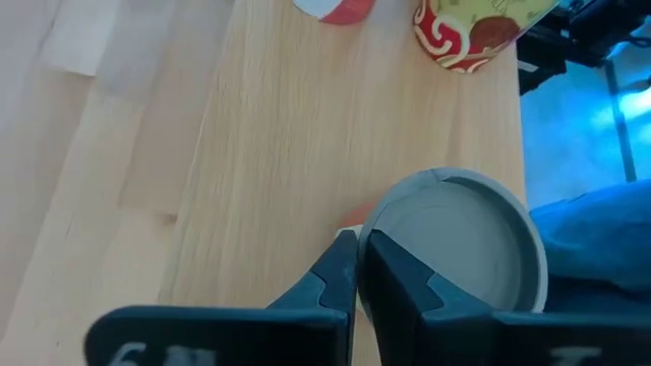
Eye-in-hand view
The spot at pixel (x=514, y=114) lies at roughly 21.9cm from the camera.
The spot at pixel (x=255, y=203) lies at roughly 15.8cm from the camera.
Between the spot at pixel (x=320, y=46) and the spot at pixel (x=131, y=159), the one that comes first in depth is the spot at pixel (x=320, y=46).
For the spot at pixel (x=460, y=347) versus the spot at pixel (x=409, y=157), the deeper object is the spot at pixel (x=409, y=157).
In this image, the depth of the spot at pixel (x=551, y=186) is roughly 139.0cm.
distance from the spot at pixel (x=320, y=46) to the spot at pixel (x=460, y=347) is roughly 18.5cm
